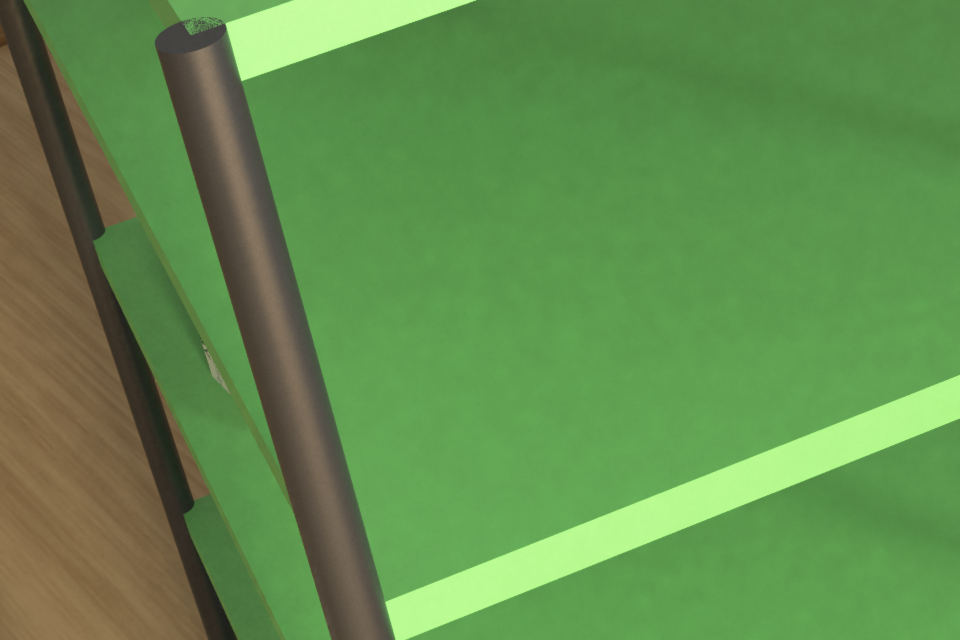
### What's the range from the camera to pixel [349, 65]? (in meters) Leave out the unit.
0.711

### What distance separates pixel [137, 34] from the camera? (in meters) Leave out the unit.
0.755

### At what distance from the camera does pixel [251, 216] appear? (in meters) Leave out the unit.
0.443

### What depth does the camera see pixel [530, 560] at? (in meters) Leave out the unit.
0.517

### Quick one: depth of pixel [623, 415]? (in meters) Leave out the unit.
0.546

